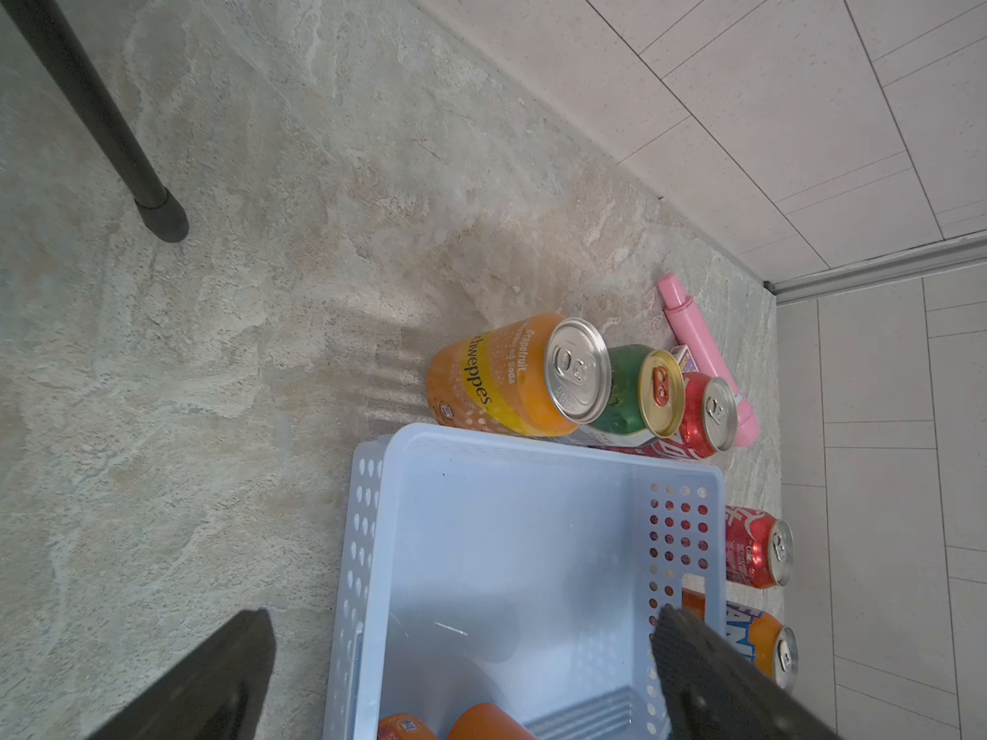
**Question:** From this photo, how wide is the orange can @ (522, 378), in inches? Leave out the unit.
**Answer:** 2.3

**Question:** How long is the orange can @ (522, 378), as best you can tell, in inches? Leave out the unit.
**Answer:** 4.5

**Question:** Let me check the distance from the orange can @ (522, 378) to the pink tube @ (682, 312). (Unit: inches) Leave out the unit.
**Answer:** 13.4

